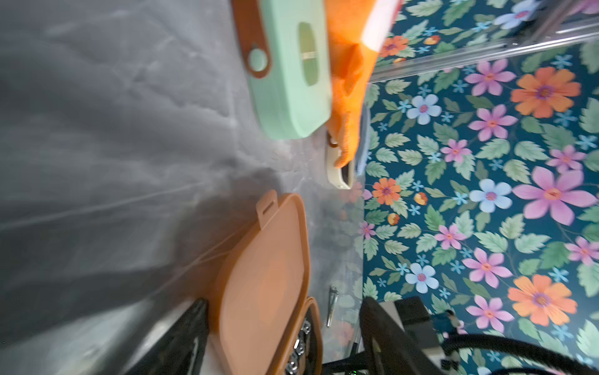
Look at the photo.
In the gripper's forward direction, the gap from the tips to the lid near (265, 278) measures 1 in.
The lid near (265, 278) lies to the gripper's left.
